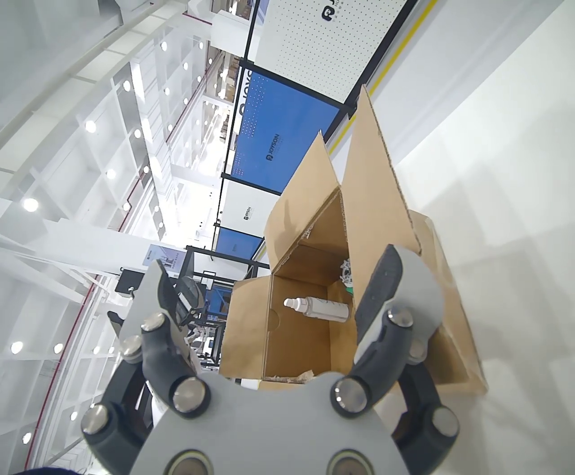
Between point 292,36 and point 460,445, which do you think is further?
point 292,36

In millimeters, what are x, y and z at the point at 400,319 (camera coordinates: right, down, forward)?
(40, 28, 71)

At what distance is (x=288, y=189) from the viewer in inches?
17.70

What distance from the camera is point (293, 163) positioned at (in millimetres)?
2761

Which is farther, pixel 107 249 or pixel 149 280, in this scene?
pixel 107 249

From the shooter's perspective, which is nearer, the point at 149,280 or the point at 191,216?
the point at 149,280

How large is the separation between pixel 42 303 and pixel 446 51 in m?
6.003

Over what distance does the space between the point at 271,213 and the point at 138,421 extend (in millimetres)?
503

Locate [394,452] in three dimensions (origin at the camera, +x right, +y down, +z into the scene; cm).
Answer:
(2.6, 4.8, 4.6)

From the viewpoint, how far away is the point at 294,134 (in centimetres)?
241.9

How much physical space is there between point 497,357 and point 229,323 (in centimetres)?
48.8

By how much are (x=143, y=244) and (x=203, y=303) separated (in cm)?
379.8

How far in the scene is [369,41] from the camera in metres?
1.667

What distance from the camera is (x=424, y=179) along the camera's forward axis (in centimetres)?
35.8

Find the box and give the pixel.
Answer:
(374, 179)

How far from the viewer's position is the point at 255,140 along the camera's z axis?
8.221 ft

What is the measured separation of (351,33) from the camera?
1.636 metres

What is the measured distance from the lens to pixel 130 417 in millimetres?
63
